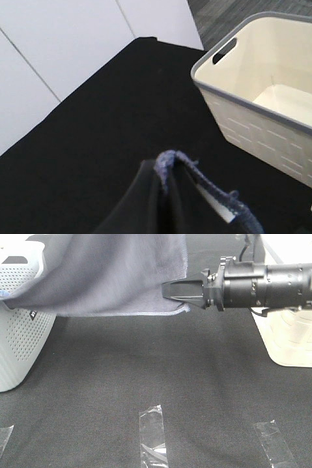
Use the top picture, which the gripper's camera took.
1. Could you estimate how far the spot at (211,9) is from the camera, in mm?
around 2177 mm
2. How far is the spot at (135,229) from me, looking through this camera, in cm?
around 7.5 cm
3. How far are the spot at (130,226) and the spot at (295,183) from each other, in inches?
around 20.8 in
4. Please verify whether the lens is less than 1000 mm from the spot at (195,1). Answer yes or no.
no
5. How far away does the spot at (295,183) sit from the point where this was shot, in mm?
around 540 mm
